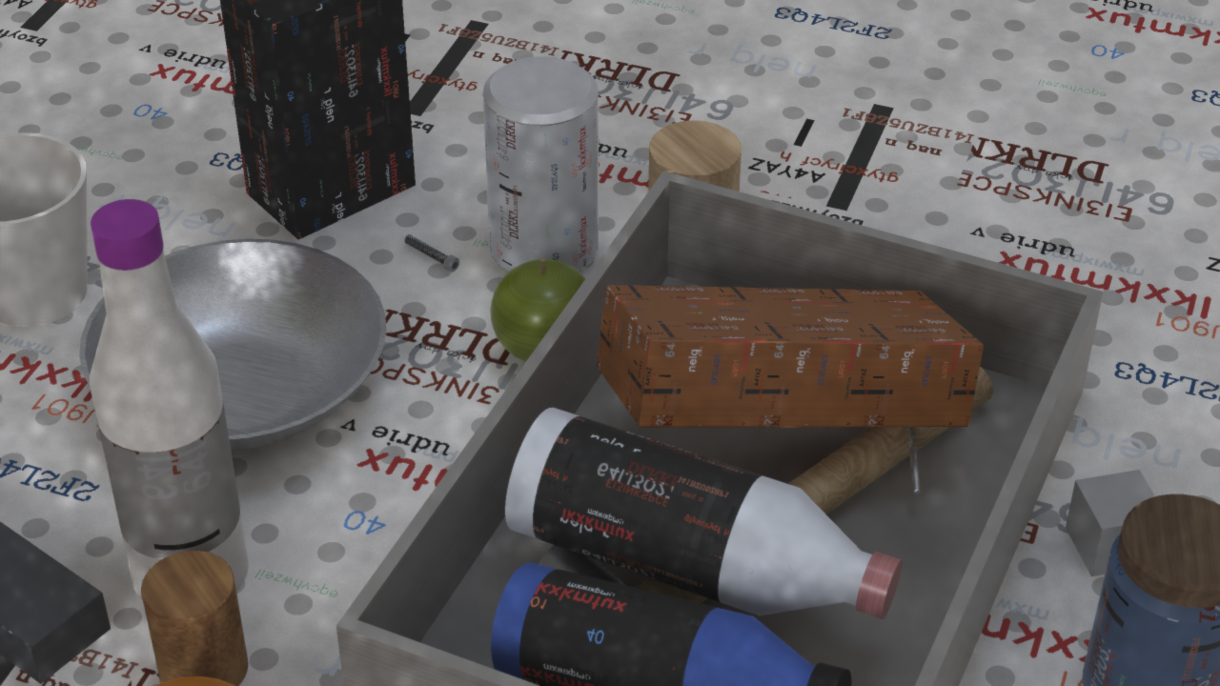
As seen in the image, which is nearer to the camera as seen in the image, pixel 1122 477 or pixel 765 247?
pixel 1122 477

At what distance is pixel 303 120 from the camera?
1260mm

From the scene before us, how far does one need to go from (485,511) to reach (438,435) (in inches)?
3.65

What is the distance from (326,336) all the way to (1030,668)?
1.441 ft

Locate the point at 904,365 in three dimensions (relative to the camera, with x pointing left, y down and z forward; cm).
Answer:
(-15.1, 1.2, 109.8)

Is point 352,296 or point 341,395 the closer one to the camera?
point 341,395

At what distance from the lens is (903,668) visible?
3.467 ft

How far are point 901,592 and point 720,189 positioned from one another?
268 millimetres

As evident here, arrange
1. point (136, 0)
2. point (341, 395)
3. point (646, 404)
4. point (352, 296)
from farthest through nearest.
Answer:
point (136, 0) → point (352, 296) → point (341, 395) → point (646, 404)

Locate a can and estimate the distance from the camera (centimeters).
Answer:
(541,162), 121.9 centimeters

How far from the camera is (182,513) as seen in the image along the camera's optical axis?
103.9 centimetres

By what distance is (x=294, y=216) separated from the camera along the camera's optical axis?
4.264 ft

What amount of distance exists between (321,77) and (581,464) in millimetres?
338

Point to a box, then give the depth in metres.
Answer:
(785, 357), 1.078 metres

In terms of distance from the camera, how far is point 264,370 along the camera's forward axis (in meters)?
1.217

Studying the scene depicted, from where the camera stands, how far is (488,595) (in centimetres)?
109.1

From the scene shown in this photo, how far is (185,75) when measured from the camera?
1442 mm

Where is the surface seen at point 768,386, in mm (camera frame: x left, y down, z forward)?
(-80, 22, 1081)

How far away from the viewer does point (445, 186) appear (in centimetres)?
135.2
